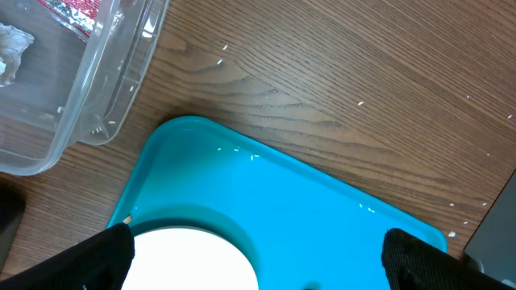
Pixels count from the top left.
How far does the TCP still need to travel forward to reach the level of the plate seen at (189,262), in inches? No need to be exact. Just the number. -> 5
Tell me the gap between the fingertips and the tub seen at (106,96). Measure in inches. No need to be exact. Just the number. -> 9
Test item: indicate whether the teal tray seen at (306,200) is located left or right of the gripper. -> right
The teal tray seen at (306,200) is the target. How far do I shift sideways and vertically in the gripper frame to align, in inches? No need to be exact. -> right: 2; down: 5
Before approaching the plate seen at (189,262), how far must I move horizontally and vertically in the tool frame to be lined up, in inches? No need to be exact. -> left: 3; down: 7
